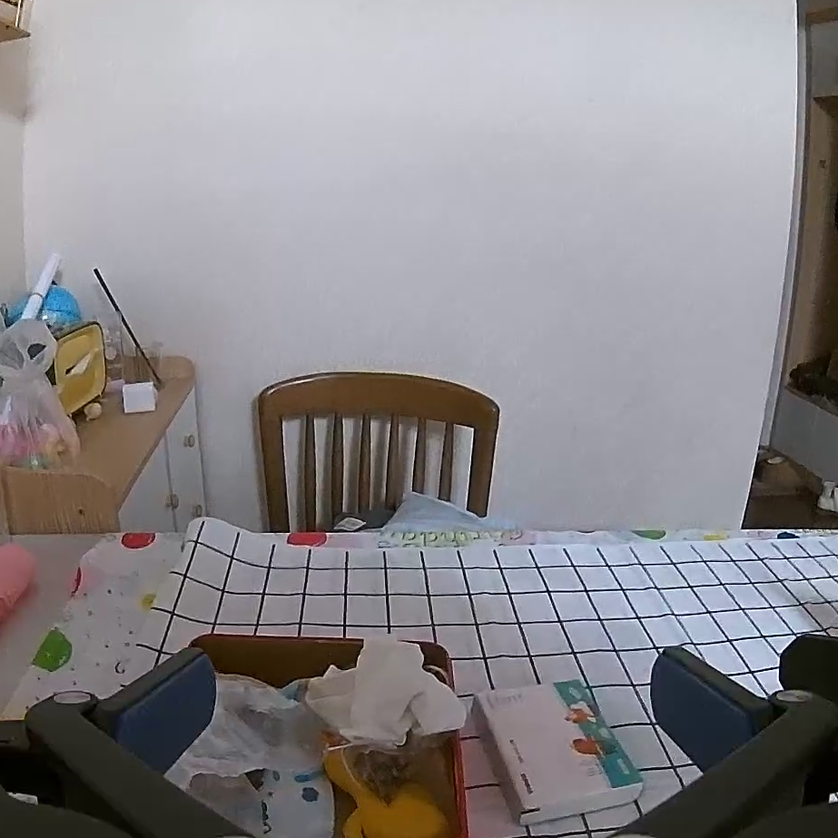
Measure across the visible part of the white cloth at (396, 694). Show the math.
True size: about 5.9 cm
Edges: (344, 736), (427, 671)
Size in the image = sqrt((427 - 344)^2 + (736 - 671)^2) = 105 px
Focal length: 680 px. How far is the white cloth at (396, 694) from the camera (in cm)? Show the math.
Depth = focal length * true size / size in the image = 680 * 5.9 / 105 = 38.2 cm
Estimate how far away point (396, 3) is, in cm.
104.8
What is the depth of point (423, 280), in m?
1.276
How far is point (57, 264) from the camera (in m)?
1.046
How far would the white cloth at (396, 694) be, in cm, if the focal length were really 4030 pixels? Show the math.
Depth = focal length * true size / size in the image = 4030 * 5.9 / 105 = 226.4 cm
